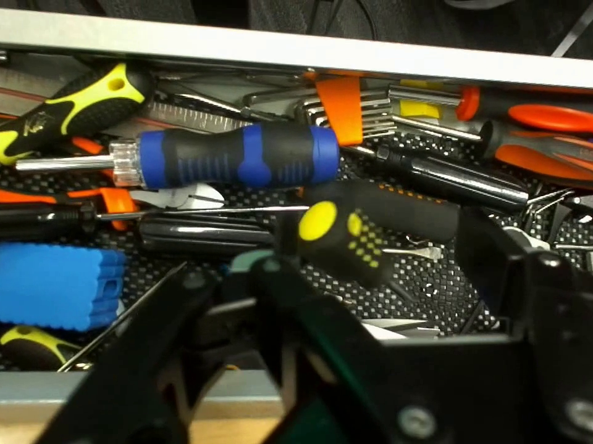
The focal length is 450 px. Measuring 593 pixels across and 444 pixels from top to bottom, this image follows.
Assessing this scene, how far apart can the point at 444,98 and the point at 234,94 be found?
160mm

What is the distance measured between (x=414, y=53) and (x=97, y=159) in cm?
22.8

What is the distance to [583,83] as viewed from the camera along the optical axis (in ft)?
1.074

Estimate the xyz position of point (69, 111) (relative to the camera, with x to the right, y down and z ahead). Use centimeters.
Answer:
(-14.2, -6.9, 29.1)

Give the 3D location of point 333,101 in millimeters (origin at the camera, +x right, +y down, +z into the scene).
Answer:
(27, -89, 334)

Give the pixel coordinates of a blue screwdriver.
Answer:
[229,155]

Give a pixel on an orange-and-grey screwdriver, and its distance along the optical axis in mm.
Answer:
(569, 156), 334 mm

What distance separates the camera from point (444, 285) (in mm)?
336

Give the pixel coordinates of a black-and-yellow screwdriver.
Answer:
(71, 111)

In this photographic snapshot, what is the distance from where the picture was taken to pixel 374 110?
1.125ft

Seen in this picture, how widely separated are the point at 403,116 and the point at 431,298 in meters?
0.141

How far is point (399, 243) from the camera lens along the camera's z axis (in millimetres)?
337

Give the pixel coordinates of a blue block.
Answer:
(47,286)

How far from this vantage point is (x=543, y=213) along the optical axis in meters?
0.352

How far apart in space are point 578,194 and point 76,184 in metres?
0.374

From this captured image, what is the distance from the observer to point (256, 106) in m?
0.341

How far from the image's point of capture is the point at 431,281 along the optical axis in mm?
336

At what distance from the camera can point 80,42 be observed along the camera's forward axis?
0.295 m

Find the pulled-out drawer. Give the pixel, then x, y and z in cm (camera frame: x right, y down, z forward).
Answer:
(316, 52), at (1.4, -11.9, 31.8)
